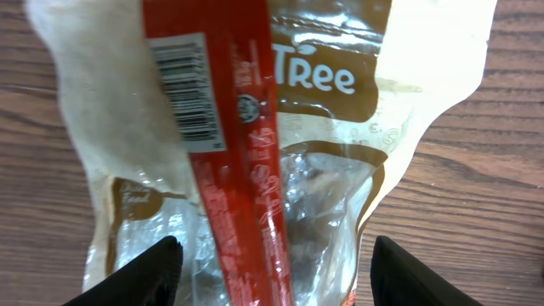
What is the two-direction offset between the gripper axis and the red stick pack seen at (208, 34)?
left: 1.5 cm / up: 6.9 cm
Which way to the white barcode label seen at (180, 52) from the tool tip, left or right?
left
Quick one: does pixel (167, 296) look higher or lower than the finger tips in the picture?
lower
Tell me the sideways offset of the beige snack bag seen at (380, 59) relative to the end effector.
right: 3.7 cm
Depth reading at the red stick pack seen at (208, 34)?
6.7 cm
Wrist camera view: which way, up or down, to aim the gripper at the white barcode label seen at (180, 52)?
up
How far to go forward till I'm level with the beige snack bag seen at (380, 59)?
2.6 cm
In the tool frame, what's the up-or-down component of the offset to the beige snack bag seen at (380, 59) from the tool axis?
up: 6.0 cm
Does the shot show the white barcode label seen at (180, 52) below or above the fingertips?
above
